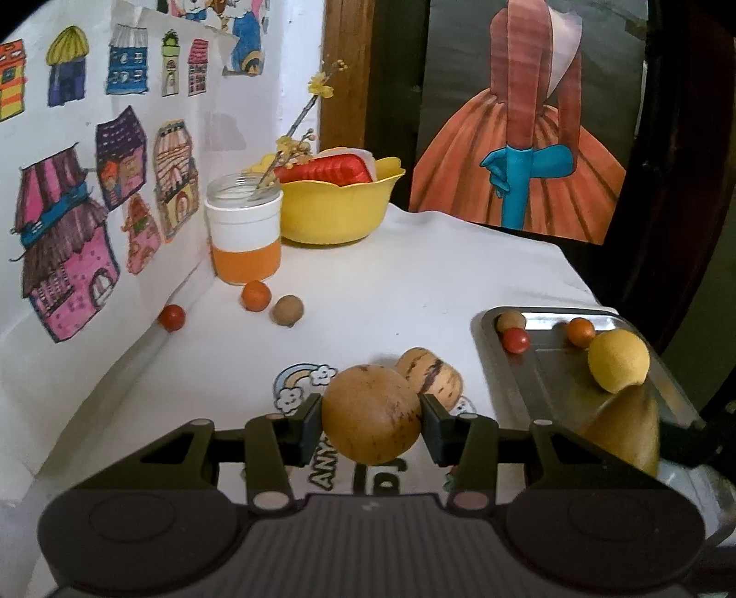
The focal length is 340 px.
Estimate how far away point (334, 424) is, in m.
0.14
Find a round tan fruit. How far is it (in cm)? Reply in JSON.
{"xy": [371, 414], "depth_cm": 13.1}
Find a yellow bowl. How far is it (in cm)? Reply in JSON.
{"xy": [336, 212], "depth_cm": 38.5}
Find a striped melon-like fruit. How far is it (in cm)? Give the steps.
Pixel: (433, 375)
Edge pixels: (402, 355), (460, 397)
Span in pixels = √((460 − 402)² + (397 − 355)²) = 72 px
True span ≈ 4.8 cm
Distance from the camera = focal length × true span / span in pixels = 340 × 4.8 / 72 = 22.7 cm
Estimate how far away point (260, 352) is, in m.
0.28
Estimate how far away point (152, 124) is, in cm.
19.6
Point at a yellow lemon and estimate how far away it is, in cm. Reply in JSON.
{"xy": [619, 359], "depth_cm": 23.1}
